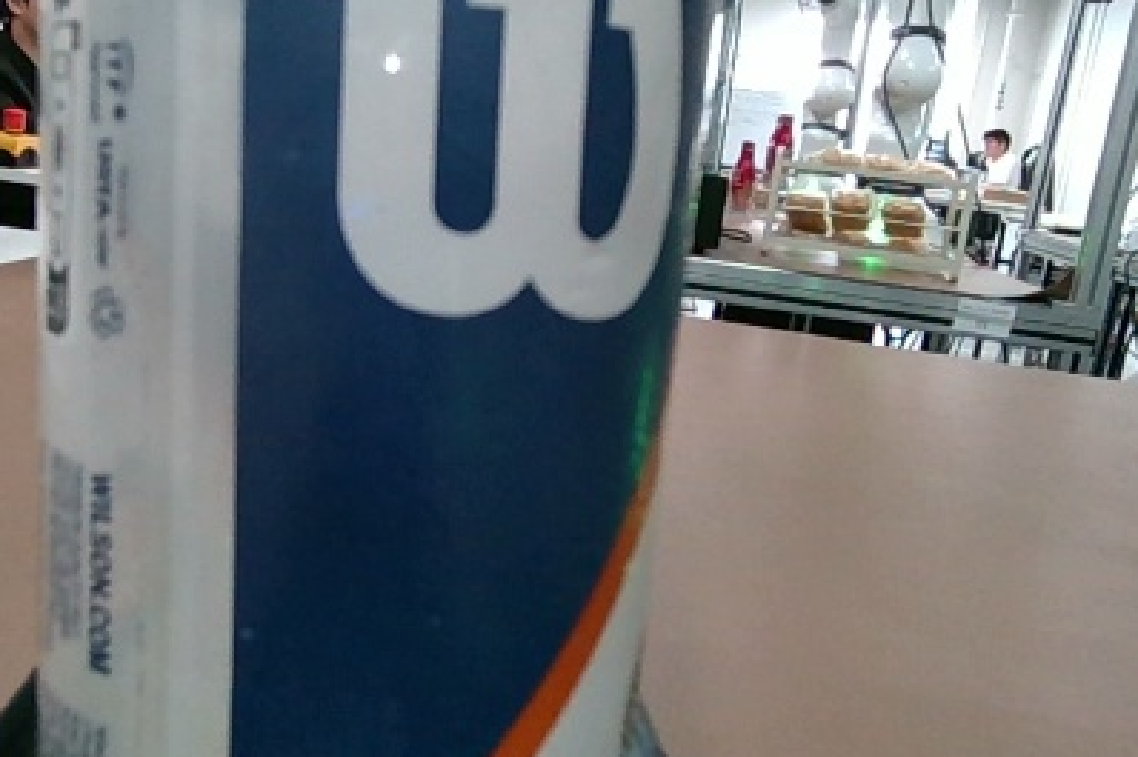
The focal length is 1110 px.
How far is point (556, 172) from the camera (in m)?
0.084
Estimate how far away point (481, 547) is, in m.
0.087
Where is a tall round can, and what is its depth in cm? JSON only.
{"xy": [370, 338], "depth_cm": 8.2}
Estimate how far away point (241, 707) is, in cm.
8.7
